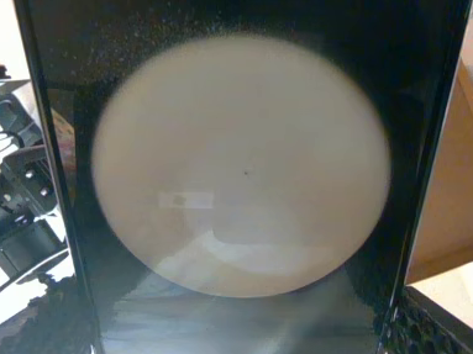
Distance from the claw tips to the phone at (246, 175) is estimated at 0.037 meters.
